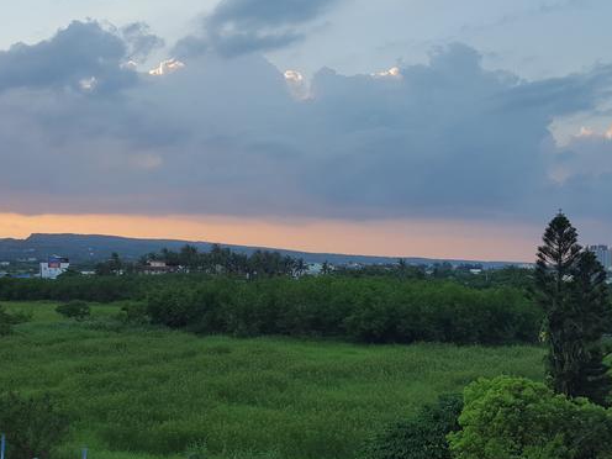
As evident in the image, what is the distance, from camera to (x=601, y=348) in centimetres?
2426

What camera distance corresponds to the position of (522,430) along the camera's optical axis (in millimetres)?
13788

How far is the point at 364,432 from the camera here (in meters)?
21.5

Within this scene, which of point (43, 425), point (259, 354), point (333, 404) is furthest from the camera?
point (259, 354)

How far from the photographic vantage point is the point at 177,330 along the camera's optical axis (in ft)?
179

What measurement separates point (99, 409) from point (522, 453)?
49.0 ft

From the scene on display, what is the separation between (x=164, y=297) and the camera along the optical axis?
5647 cm

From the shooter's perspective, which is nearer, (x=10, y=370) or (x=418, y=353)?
(x=10, y=370)

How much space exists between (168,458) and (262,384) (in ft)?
35.4

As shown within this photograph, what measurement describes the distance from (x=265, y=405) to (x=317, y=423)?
4.13m

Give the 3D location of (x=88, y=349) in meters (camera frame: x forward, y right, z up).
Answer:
(39.12, -11.62, -6.45)

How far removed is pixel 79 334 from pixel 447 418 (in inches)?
1365

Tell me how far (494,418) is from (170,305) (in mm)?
44709

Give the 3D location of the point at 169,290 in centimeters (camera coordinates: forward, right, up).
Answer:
(5745, -1061, -476)

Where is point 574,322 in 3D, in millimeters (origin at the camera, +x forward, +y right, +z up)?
(23669, 7838, -2741)

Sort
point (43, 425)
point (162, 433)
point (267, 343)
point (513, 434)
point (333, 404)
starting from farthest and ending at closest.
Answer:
point (267, 343), point (333, 404), point (162, 433), point (43, 425), point (513, 434)

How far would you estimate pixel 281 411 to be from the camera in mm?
24613

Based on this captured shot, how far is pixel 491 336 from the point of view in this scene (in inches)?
2151

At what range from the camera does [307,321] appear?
53808 mm

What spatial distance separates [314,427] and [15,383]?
43.2 ft

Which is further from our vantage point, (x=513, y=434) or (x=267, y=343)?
(x=267, y=343)

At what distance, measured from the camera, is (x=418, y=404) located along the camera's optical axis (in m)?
26.5

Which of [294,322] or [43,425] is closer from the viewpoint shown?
[43,425]
